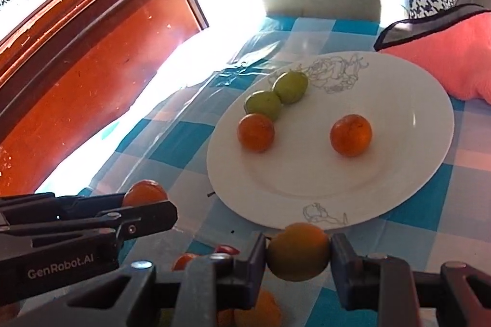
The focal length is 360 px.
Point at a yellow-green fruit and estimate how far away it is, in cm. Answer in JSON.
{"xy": [291, 85], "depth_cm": 32.5}
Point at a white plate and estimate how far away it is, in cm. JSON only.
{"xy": [299, 181], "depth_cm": 27.0}
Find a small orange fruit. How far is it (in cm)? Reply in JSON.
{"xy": [350, 133], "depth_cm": 25.6}
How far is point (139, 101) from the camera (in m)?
0.449
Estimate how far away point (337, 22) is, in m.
0.419
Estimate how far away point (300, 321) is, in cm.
20.1
